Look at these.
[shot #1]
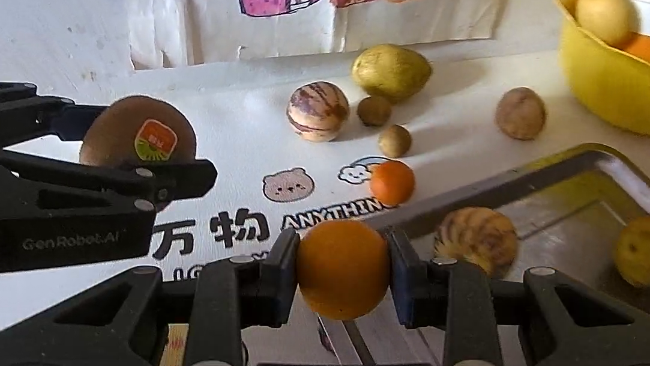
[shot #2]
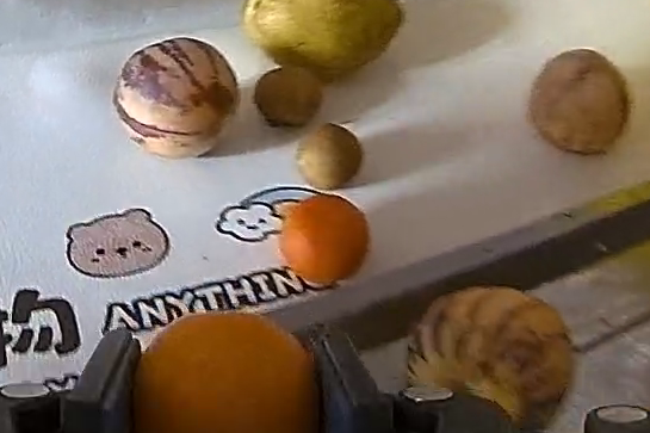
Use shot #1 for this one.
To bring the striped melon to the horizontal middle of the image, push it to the left.
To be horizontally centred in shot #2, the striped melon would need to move left.
